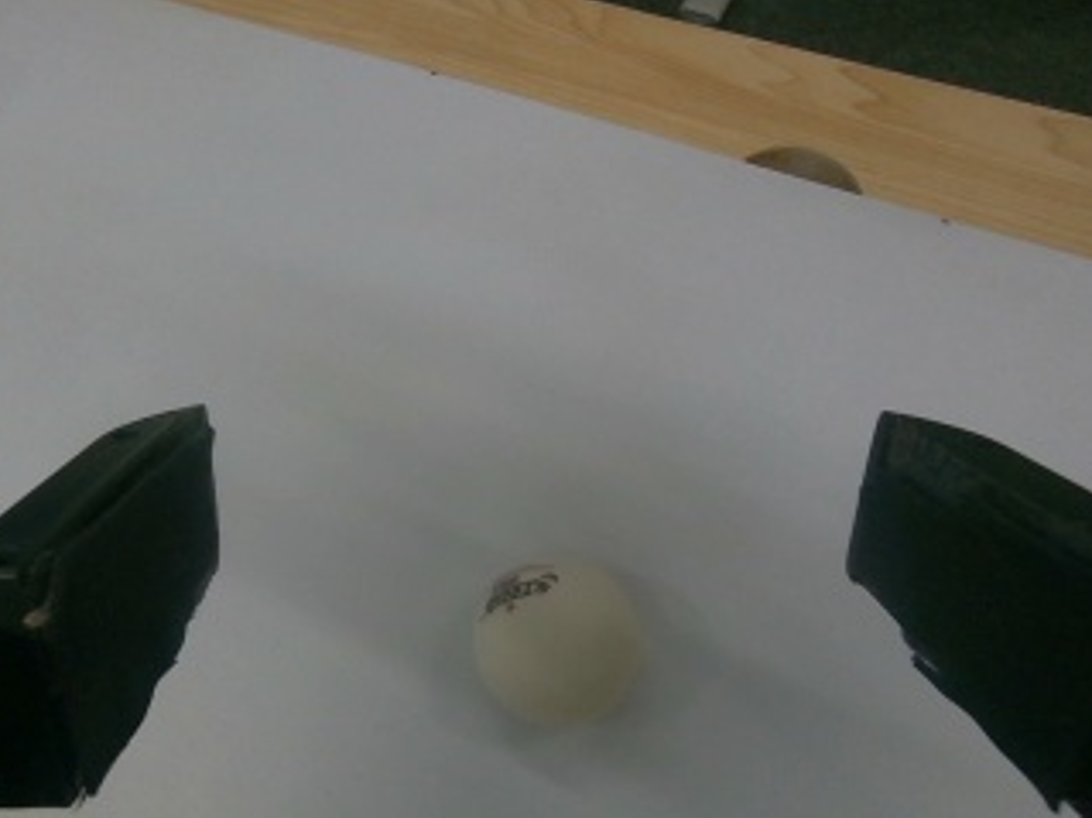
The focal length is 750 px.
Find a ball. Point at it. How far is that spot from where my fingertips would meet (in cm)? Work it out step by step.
Where the fingertips would meet: at (516, 449), depth: about 11.2 cm
Ball: at (556, 645), depth: about 16.8 cm
Forward = object depth - fingertip depth = 16.8 - 11.2 = 5.6 cm
Right of the fingertips: about 1.4 cm
Down from the fingertips: about 4.8 cm
Total distance = sqrt(forward^2 + right^2 + down^2) = sqrt(5.6^2 + 1.4^2 + 4.8^2) = 7.5 cm
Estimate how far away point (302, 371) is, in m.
0.248
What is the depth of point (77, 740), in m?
0.063
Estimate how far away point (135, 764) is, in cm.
19.5
